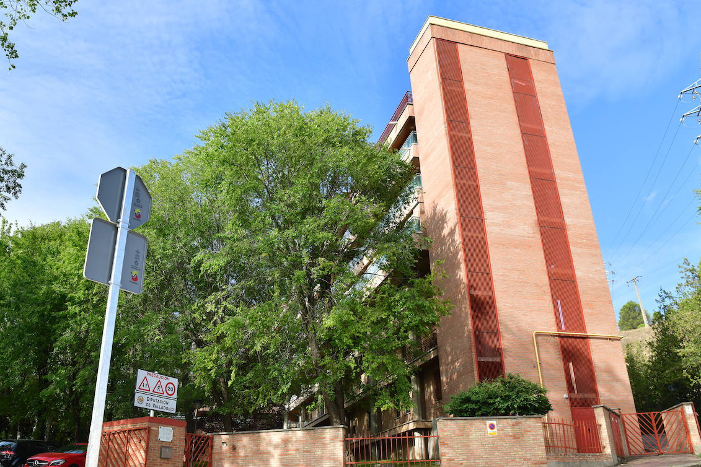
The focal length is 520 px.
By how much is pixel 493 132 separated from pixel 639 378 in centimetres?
2800

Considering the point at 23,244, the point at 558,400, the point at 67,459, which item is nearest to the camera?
the point at 67,459

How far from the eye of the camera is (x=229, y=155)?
21417 mm

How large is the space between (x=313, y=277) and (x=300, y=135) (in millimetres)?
6262

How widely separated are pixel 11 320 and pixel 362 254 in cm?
1939

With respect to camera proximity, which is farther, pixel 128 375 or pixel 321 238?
pixel 128 375

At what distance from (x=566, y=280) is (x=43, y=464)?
23.5 meters

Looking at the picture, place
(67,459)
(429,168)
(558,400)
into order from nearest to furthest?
(67,459), (558,400), (429,168)

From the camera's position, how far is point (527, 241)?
26.0m

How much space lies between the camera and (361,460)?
15.3 m

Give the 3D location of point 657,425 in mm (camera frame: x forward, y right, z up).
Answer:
(19494, 11234, -7045)

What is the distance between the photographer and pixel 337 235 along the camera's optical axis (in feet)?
71.8

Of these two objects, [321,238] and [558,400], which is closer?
[321,238]

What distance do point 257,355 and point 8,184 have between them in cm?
1432

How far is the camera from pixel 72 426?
34.0 m

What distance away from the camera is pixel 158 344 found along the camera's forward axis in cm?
2271

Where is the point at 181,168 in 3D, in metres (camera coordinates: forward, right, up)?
(26.66, -8.82, 3.41)

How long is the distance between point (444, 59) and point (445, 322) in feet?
46.9

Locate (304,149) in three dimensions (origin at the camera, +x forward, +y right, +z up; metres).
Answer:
(21.80, -1.94, 3.53)

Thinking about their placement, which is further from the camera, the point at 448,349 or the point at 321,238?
the point at 448,349

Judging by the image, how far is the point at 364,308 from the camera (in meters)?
19.0

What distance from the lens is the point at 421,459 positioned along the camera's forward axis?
50.6 ft

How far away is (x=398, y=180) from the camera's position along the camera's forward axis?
25.2 m
